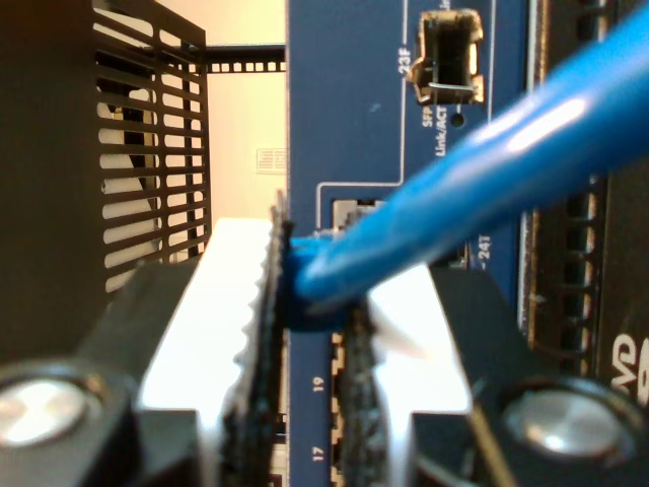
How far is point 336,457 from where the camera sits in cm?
12.3

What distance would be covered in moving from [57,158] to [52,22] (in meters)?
0.062

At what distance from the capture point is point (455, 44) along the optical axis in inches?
4.28

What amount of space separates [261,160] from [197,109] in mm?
1226

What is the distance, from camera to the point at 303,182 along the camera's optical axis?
116 mm

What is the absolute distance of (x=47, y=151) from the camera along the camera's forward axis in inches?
11.34

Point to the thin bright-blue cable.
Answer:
[478, 182]

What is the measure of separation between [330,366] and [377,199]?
0.034m

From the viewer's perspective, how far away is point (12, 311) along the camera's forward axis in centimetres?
27.2

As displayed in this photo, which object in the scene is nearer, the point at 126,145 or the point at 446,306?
the point at 446,306

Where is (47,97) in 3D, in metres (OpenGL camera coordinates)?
(-0.131, 0.066, -0.286)

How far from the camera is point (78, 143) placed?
0.311m

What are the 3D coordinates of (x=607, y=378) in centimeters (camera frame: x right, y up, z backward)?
(4.6, -2.3, -10.4)

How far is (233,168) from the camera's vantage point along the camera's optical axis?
168.9cm

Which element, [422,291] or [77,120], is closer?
[422,291]

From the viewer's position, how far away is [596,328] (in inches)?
4.04

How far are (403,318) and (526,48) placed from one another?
5.7 cm

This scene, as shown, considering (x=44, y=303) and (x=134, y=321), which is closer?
(x=134, y=321)
